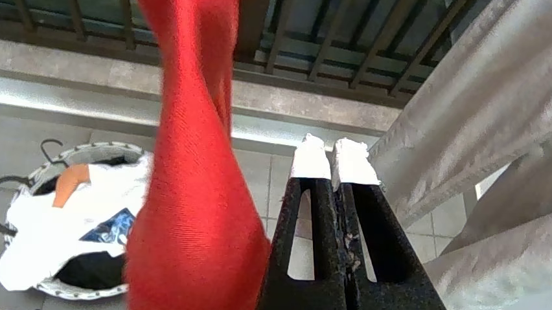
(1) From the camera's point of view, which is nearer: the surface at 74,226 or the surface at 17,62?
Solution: The surface at 74,226 is in front.
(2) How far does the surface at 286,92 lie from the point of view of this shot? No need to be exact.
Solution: Depth: 1.19 m.
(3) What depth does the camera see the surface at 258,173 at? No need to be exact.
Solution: Roughly 1.34 m from the viewpoint.
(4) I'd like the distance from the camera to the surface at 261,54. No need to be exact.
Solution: The surface at 261,54 sits about 1.15 m away.
